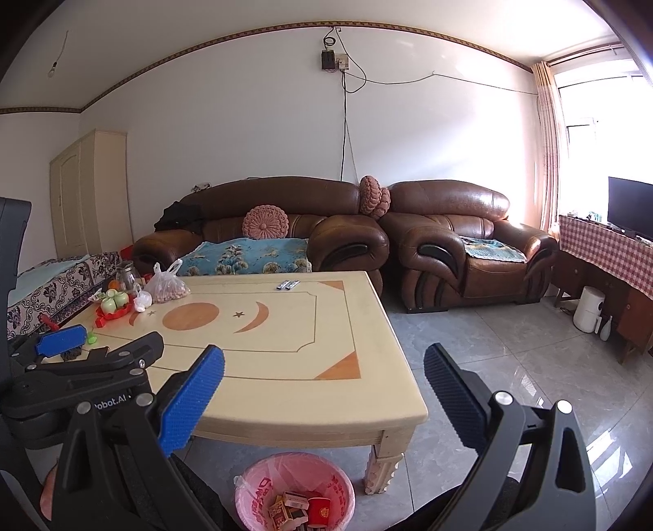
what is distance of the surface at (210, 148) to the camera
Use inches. approximately 81.2 inches
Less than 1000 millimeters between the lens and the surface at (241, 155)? nope
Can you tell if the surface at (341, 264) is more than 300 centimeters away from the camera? nope
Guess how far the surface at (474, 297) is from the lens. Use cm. approximately 153.1 centimeters
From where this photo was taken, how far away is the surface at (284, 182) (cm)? approximately 199.3 centimeters
